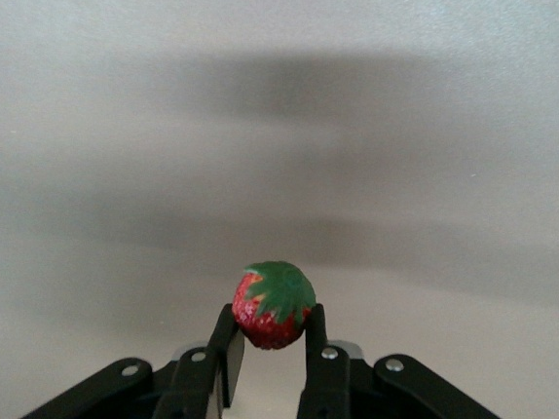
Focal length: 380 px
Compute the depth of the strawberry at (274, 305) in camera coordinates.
The estimated depth of the strawberry at (274, 305) from the camera is 137 mm.
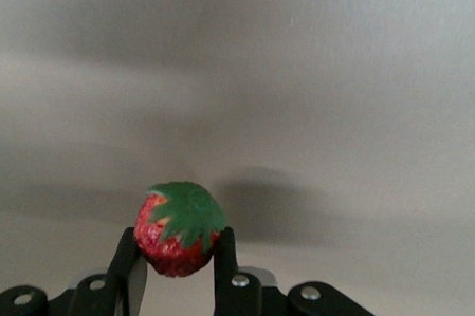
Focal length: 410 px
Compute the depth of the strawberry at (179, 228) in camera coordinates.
The estimated depth of the strawberry at (179, 228) from the camera is 140 mm.
